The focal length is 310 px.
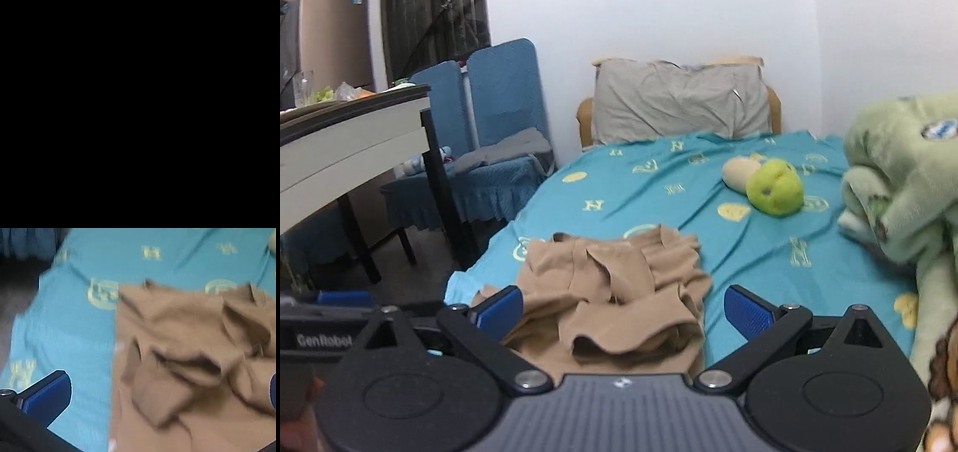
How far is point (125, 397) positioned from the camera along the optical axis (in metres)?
0.320

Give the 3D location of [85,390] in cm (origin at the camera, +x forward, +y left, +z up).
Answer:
(34.0, 5.9, -5.7)

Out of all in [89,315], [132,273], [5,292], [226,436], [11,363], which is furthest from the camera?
[5,292]

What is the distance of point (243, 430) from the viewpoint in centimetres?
26.7

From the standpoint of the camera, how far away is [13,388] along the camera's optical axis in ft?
1.149

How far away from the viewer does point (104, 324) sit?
0.439m

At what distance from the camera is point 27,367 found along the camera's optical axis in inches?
14.83

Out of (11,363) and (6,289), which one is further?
(6,289)

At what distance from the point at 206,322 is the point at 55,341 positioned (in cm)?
21.1

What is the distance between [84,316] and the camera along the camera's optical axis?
453mm

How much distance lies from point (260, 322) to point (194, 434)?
17.5cm

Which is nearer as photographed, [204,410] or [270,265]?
[204,410]

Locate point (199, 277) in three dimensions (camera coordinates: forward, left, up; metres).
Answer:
(0.569, -0.116, 0.117)

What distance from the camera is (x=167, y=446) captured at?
26.9 centimetres

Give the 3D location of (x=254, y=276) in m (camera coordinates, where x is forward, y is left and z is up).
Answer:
(0.591, -0.237, 0.127)

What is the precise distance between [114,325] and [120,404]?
0.149 metres

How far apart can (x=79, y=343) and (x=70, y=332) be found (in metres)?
0.028

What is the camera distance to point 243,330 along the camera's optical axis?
0.394 meters

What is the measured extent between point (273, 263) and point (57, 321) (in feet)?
1.664

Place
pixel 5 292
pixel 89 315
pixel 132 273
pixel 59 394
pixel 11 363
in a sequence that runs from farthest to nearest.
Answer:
pixel 5 292 → pixel 132 273 → pixel 89 315 → pixel 11 363 → pixel 59 394

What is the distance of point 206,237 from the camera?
0.730 meters

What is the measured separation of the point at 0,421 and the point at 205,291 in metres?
0.487

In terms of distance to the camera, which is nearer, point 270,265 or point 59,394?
point 59,394
